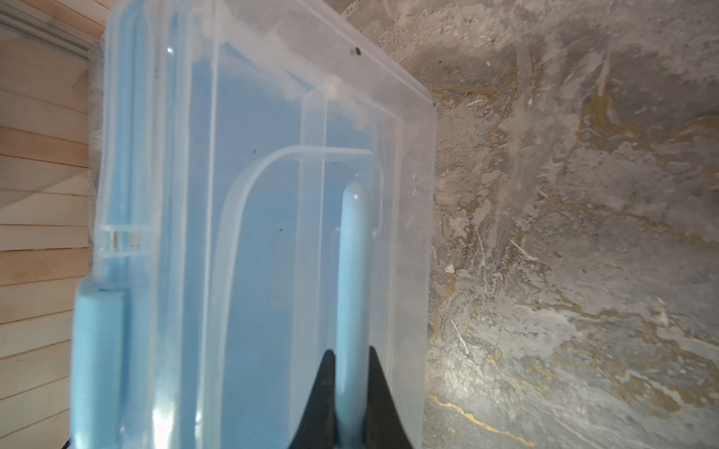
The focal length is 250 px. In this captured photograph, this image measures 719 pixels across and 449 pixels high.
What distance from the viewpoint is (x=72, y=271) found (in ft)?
2.00

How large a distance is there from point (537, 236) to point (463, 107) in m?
0.09

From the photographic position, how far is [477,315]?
17.0 cm

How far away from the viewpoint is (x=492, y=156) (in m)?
0.17

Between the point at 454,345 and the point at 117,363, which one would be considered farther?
the point at 454,345

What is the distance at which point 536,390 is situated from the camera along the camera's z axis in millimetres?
153

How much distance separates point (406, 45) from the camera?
0.20 metres

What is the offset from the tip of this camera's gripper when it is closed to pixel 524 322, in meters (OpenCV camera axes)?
(0.116, 0.009, 0.062)

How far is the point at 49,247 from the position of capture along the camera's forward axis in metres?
0.58

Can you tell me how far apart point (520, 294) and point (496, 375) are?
53mm

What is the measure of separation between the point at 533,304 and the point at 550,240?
0.04 m

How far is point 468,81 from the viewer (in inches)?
6.91

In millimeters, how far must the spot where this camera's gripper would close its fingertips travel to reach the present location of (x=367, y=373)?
28

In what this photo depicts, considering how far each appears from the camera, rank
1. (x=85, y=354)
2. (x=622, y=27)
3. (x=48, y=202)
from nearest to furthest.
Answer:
(x=85, y=354)
(x=622, y=27)
(x=48, y=202)

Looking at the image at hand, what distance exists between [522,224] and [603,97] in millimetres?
77

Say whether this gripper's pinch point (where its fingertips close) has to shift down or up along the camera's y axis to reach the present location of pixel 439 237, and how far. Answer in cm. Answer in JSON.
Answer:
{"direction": "up", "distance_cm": 3.9}

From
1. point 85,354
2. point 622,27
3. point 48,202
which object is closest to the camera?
point 85,354

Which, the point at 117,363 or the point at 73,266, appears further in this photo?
the point at 73,266

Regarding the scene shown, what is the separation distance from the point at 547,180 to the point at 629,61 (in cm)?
6.7

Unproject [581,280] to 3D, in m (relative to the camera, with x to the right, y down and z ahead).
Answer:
(0.138, 0.032, 0.144)

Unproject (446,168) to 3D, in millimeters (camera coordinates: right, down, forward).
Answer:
(76, -36, 182)

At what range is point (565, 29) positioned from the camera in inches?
5.87

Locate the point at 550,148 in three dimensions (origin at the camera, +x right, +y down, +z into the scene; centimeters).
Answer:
(12.7, -4.1, 15.2)

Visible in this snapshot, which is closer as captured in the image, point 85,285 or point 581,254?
point 85,285

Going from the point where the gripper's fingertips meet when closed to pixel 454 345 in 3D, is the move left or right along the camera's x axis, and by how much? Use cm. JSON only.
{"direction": "right", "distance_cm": 8.1}

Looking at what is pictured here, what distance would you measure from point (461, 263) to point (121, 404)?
0.612 feet

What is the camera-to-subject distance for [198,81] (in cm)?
8.2
